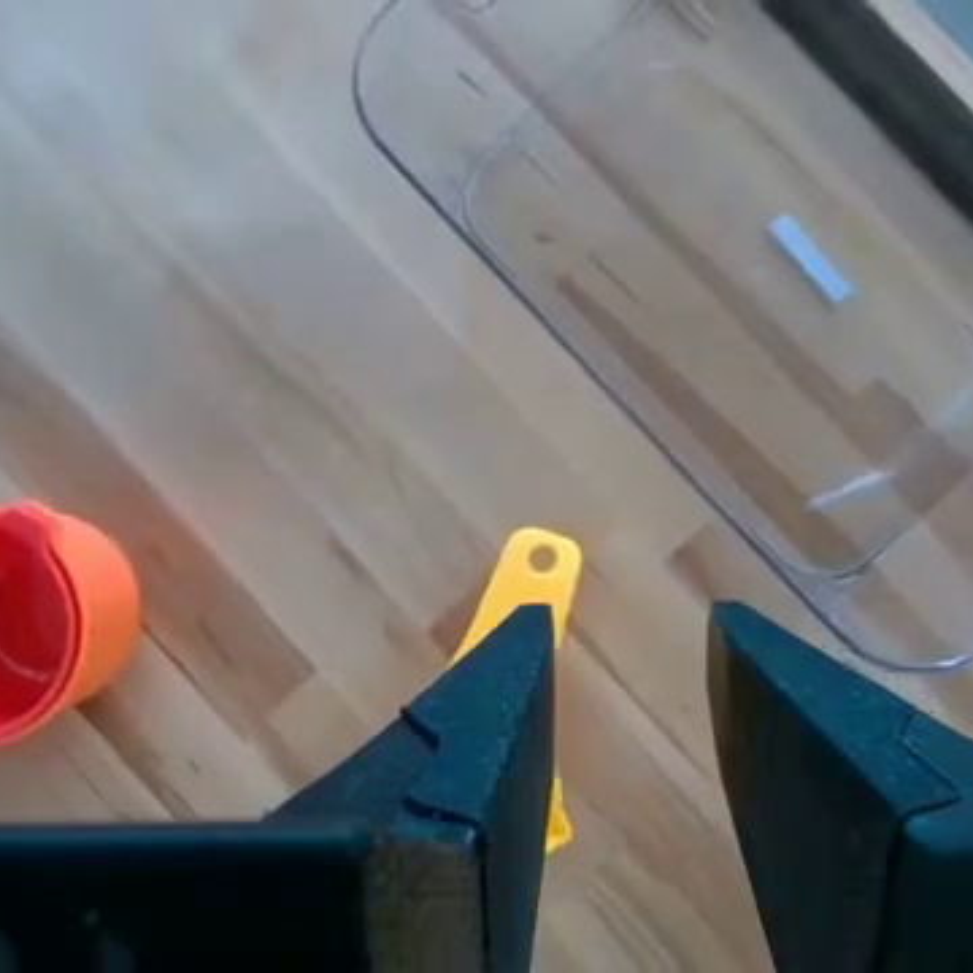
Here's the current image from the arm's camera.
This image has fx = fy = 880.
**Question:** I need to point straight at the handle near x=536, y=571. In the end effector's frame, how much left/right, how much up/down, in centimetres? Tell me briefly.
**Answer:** The gripper should go 1.9 centimetres left and 9.1 centimetres down.

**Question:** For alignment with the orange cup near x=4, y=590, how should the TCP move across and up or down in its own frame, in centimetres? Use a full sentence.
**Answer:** It's 23.9 centimetres left and 10.9 centimetres down in the gripper's frame.

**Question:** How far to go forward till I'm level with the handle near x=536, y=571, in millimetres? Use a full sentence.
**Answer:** Measured along the approach axis, the fingertips are short of the handle near x=536, y=571 by 205 millimetres.

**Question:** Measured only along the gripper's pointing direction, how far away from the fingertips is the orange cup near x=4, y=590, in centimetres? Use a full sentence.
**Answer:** Projected onto the approach axis, the distance from the fingertips to the orange cup near x=4, y=590 comes to 22.4 centimetres.

